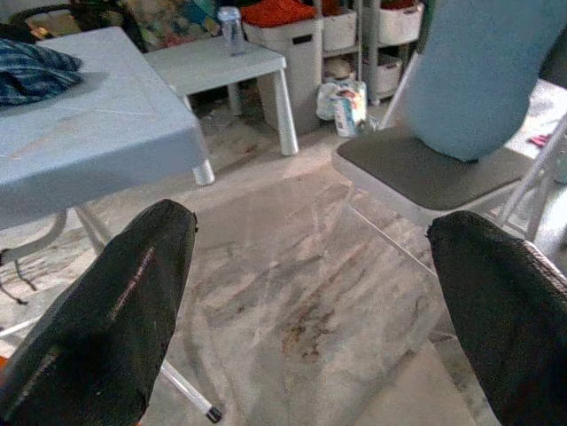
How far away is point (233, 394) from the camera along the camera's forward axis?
0.87 meters

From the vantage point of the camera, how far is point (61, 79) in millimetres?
473

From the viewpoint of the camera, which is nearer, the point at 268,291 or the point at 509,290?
the point at 509,290

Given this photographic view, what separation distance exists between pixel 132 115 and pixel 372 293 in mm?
853

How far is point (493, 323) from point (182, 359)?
1007mm

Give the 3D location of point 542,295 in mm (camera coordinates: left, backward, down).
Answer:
(-46, -64, 15)

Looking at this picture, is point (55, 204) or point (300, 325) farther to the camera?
point (300, 325)

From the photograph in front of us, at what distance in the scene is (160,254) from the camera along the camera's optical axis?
0.244 ft

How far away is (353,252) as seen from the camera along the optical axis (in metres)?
1.18

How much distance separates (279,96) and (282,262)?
2.449ft

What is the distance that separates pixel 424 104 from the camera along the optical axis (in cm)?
85.3

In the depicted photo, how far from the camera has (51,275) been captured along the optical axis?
1.28 meters

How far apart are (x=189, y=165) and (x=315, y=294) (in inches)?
31.01

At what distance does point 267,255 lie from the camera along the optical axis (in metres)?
1.21

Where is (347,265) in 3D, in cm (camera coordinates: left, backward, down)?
(-20.3, -113.5, 17.0)

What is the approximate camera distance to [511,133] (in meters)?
0.74

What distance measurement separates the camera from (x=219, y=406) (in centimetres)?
85.0

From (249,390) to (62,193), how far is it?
723 mm

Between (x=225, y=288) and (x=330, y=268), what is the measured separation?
0.33 metres

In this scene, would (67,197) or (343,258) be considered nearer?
(67,197)

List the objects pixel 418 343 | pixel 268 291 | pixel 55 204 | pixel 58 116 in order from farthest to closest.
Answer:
pixel 268 291 > pixel 418 343 > pixel 58 116 > pixel 55 204

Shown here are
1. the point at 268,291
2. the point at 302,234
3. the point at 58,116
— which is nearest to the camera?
the point at 58,116

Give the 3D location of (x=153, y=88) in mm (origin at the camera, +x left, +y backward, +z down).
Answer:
(163, -453, -156)
